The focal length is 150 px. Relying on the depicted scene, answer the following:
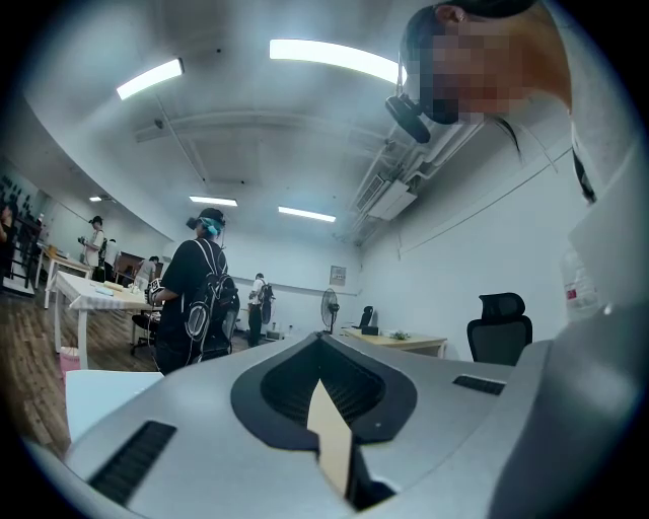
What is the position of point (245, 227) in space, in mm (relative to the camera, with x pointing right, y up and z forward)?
(-2414, 1006, 4435)

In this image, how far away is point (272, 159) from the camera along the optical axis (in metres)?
2.559

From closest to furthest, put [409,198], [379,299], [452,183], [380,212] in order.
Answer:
[452,183], [409,198], [380,212], [379,299]

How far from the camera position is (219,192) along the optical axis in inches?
135.57

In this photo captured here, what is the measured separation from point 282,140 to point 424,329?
3.803 meters

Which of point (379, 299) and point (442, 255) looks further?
point (379, 299)

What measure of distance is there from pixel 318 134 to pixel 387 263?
2865 millimetres

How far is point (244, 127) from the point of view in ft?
5.871

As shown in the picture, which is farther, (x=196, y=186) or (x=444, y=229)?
(x=196, y=186)

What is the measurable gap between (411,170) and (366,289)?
307.3 cm

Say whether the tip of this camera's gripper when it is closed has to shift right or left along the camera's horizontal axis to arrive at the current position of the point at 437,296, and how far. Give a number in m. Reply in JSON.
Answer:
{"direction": "right", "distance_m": 1.614}

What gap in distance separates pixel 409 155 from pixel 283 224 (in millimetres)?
3857

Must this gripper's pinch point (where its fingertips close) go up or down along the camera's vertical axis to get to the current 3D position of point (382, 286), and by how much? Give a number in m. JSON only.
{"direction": "down", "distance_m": 0.560}

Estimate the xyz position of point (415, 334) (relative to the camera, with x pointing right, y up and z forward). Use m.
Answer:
(1.378, -1.116, 1.952)

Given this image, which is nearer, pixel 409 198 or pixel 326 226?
pixel 409 198

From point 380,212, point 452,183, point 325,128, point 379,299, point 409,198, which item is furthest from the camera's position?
point 379,299

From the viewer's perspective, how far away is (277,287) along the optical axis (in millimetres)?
4337

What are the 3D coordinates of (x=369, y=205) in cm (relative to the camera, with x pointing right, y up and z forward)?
(91.1, 106.8, 283.0)

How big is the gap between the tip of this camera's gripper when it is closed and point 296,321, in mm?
4539

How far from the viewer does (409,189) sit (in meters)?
2.205

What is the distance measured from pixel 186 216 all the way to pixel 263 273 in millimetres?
3285

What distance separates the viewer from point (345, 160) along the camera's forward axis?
2.484 metres

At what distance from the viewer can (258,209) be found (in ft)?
13.544

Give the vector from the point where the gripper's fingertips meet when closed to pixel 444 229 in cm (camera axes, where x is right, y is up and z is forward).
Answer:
(177.1, 49.4, 176.2)

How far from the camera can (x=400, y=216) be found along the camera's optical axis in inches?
121.07

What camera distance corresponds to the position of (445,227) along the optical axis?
6.084 feet

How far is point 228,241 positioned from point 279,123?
142.25 inches
